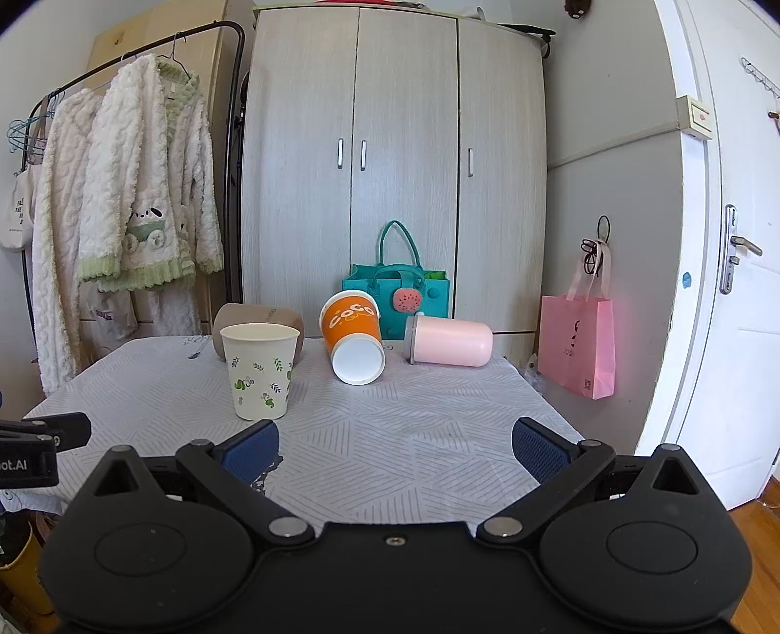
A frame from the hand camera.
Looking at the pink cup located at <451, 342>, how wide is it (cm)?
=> 6.1 cm
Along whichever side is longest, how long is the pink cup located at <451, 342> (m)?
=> 0.118 m
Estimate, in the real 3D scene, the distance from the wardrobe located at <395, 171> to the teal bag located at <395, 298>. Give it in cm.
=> 44.9 cm
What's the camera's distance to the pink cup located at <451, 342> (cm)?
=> 46.9 cm
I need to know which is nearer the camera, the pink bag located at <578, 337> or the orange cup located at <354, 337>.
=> The orange cup
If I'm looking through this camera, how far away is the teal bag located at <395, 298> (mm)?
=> 973 mm
